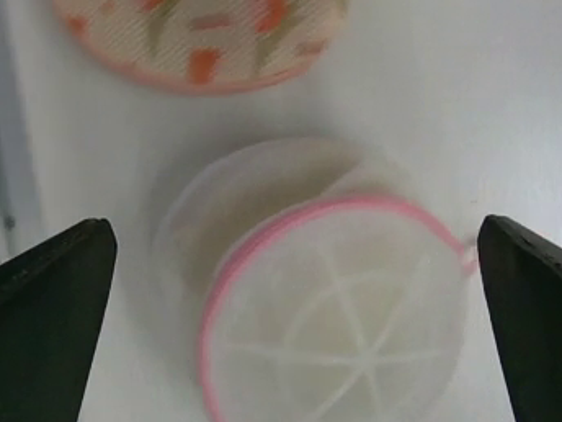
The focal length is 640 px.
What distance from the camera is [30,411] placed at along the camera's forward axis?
0.107 metres

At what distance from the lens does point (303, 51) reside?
0.348 meters

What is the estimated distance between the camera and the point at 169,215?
1.313 ft

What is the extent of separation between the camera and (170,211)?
0.400 metres

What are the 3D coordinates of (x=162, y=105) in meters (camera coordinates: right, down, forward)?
(-0.074, -0.066, 0.394)

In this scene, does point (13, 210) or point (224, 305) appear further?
point (13, 210)

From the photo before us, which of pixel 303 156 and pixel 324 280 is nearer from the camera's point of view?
pixel 324 280

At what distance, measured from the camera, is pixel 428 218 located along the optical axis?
344mm

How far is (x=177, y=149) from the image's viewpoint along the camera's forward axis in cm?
39.7

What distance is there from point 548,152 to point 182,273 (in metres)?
0.241

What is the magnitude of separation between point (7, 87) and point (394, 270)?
10.24 inches

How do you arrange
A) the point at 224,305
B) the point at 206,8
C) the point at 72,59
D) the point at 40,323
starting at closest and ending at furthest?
the point at 40,323
the point at 224,305
the point at 206,8
the point at 72,59

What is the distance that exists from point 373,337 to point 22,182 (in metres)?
0.234

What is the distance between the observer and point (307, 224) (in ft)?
1.037

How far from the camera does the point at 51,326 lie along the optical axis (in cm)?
11.5

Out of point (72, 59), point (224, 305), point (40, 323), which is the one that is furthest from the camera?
point (72, 59)

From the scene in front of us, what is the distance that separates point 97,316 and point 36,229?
0.285 metres

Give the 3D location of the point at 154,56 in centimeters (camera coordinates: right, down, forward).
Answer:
(-7.0, -8.6, 34.8)

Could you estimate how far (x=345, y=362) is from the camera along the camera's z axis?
334 mm

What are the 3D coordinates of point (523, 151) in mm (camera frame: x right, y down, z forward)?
(153, -38, 398)

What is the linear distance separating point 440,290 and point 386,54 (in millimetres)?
146

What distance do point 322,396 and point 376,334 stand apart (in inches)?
1.65

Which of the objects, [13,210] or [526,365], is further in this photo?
[13,210]
